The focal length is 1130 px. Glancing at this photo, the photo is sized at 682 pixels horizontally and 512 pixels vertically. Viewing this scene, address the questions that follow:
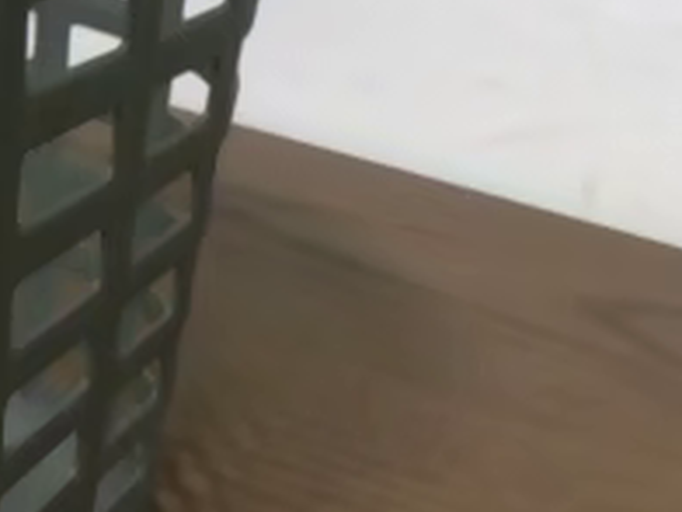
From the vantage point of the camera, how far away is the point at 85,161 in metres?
0.21

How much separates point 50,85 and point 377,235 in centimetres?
39.4

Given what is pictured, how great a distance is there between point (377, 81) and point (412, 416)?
10.07 inches

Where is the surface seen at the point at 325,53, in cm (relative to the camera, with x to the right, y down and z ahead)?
(-0.6, -11.0, 64.1)

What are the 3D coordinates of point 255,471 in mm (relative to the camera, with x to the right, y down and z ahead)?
(-29, 75, 393)

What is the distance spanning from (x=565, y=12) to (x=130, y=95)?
424 millimetres

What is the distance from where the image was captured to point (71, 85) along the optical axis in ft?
0.60

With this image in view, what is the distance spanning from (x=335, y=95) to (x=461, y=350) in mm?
217

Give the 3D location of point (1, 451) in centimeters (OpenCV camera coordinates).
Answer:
(-6.0, 3.6, 21.0)

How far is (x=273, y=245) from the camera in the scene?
54.5 cm

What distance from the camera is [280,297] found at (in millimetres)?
502

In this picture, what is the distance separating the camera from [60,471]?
243mm

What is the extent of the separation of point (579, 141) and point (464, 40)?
0.266ft

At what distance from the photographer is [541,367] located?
0.48 meters

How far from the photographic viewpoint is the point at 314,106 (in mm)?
655

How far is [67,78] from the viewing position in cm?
18.3

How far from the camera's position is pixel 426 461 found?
40.8 centimetres
